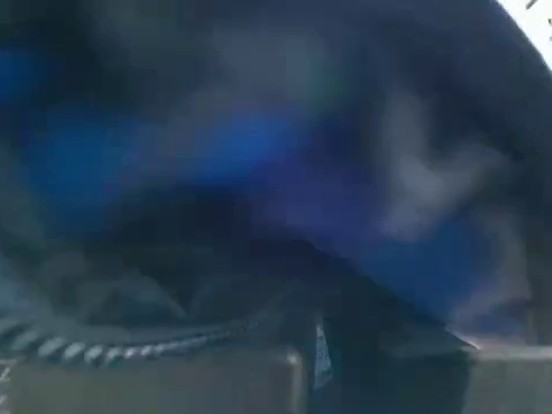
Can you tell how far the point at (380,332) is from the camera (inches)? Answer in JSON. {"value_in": 2.4}
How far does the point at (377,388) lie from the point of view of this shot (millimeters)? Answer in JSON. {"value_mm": 59}
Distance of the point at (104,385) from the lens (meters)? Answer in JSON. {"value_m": 0.035}
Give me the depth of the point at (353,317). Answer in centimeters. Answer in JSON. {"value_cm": 7.1}
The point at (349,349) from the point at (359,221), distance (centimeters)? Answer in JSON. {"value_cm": 3.1}
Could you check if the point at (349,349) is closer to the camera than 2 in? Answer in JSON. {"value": false}
